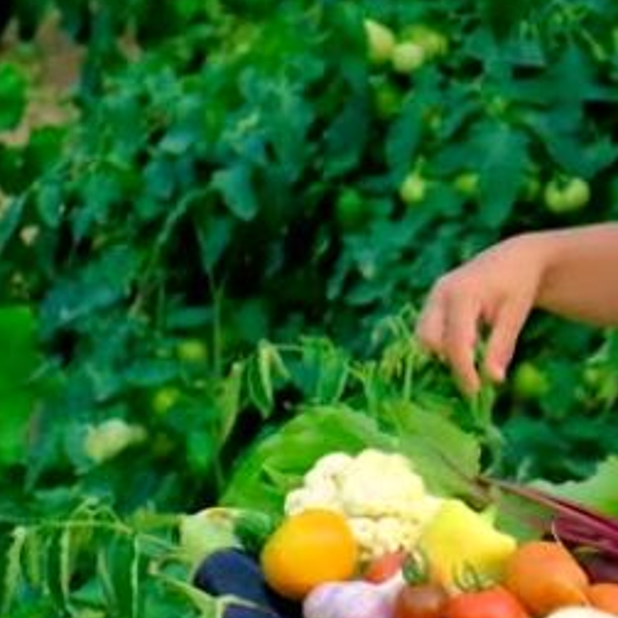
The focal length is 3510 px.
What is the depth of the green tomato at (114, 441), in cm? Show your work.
Endpoints: (86, 455), (140, 425)
Real size ≈ 8.0 cm
Size in pixels = √((140 - 86)² + (455 - 425)²) = 62 px
Depth = focal length × real size / size in pixels = 3510 × 8.0 / 62 = 452.9 cm
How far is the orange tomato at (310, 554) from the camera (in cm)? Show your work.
Endpoints: (263, 572), (353, 532)
Real size ≈ 7.7 cm
Size in pixels = √((353 - 263)² + (572 - 532)²) = 98 px
Depth = focal length × real size / size in pixels = 3510 × 7.7 / 98 = 275.8 cm
